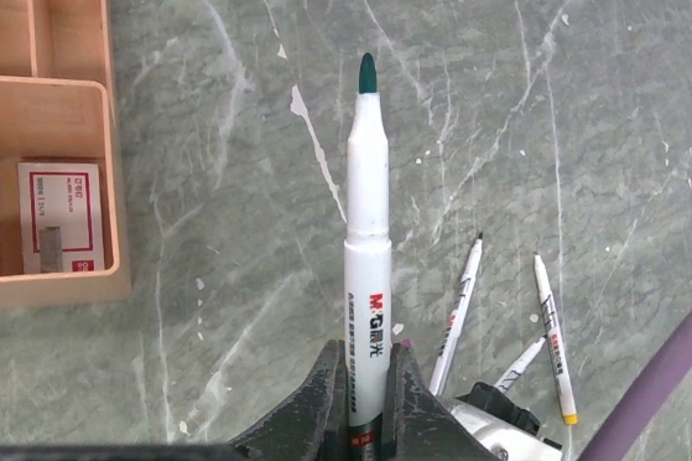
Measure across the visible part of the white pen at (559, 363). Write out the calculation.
True size ≈ 13.0 cm
Opposite edges: (537, 254), (572, 424)
Apparent size = √((572 - 537)² + (424 - 254)²) = 174 px
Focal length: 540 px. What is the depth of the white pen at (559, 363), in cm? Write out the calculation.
Distance = focal length × true size / apparent size = 540 × 13.0 / 174 = 40.3 cm
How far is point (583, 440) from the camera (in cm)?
40.7
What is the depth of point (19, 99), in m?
0.227
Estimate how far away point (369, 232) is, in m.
0.105
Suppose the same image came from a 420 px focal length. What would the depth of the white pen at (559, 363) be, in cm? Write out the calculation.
Distance = focal length × true size / apparent size = 420 × 13.0 / 174 = 31.4 cm
